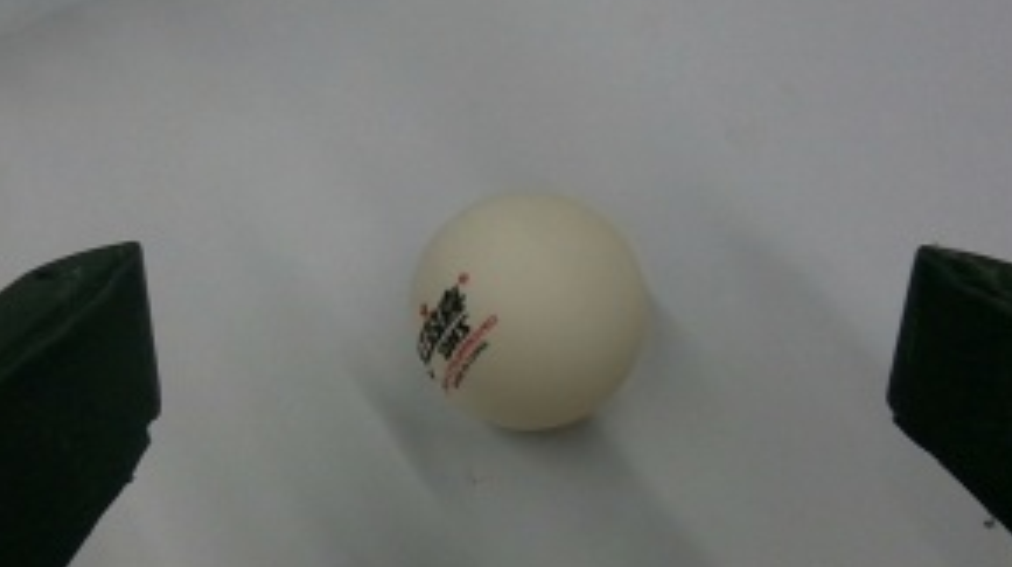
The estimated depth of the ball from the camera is four inches.
